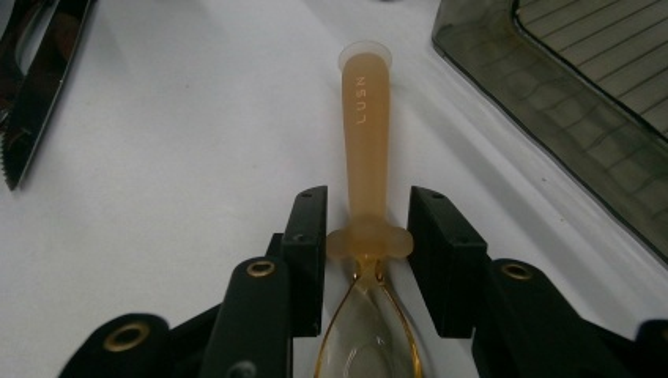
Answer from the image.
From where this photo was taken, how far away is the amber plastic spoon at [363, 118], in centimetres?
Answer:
I'd estimate 9.9 cm.
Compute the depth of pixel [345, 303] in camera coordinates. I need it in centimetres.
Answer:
8.6 cm from the camera.
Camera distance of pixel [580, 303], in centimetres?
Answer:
10.3 cm.
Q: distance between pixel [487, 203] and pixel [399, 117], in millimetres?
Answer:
Best guess: 47 mm.
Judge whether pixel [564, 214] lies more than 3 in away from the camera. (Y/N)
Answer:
Y.
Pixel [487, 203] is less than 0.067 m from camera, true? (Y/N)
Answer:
N.
